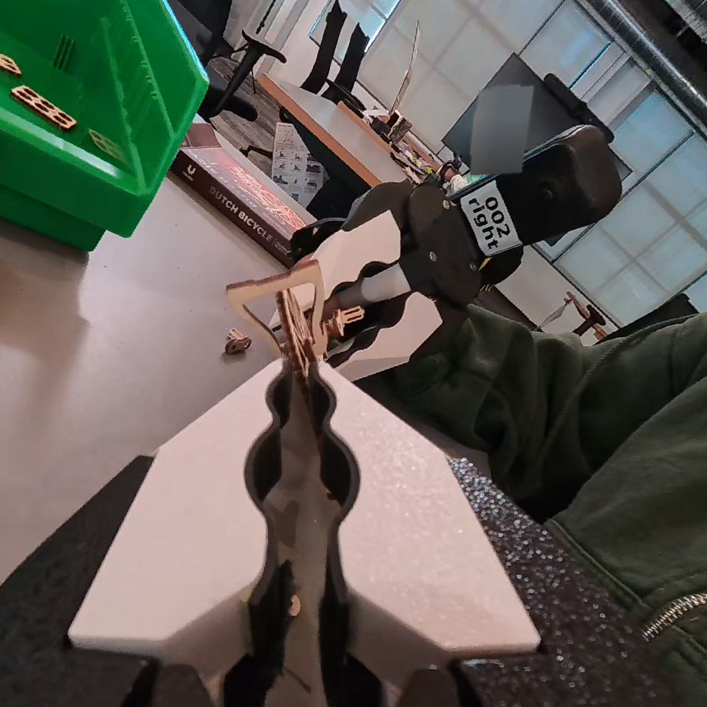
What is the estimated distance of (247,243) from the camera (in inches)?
16.45

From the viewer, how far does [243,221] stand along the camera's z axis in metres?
0.426

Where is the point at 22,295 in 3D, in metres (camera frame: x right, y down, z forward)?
(-0.141, -0.024, 0.197)

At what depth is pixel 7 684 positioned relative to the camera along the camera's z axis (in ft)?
0.162

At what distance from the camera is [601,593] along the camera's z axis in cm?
7.1

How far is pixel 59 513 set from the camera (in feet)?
0.455

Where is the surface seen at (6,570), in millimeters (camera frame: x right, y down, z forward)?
(-95, 60, 117)

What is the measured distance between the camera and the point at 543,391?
438 mm

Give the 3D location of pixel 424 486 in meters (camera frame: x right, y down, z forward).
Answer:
(0.012, 0.025, 0.089)

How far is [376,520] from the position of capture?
0.262ft

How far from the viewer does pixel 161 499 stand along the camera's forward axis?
80 mm

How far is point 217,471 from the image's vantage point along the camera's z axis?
0.287 ft
